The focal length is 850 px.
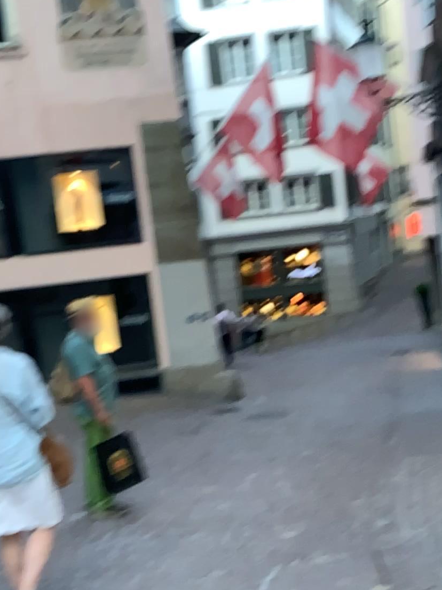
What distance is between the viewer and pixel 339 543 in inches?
181

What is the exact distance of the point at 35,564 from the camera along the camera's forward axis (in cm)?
429

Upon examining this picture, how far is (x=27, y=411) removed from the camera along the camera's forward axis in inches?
171

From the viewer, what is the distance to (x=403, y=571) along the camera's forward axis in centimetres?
420
